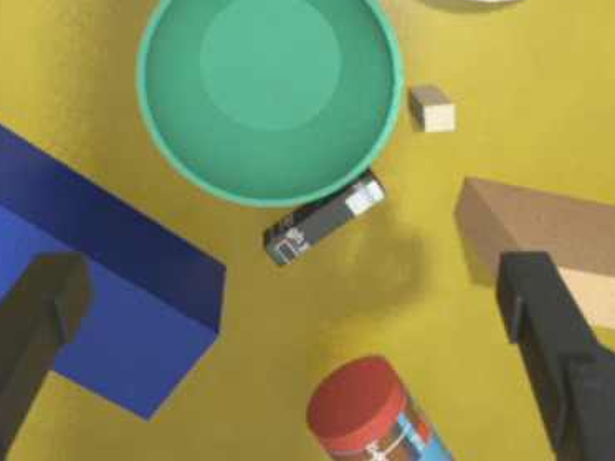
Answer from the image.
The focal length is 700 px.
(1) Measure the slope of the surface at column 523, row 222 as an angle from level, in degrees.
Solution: 90
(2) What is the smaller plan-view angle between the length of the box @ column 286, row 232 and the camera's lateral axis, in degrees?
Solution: 36
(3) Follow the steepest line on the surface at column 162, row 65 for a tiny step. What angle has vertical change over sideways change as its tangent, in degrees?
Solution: 69
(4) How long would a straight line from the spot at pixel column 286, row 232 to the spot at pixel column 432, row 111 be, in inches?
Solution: 5
